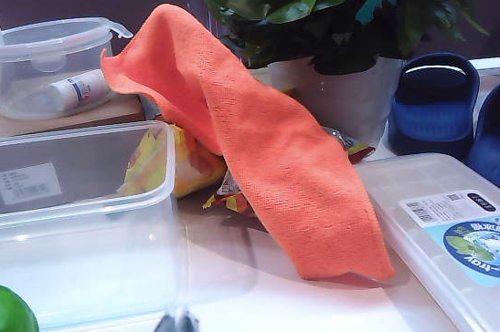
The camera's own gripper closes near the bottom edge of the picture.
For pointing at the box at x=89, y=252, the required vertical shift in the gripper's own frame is down.
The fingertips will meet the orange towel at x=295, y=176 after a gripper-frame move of 6.9 centimeters right, 9.7 centimeters down and 20.9 centimeters forward.
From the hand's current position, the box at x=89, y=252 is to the left.
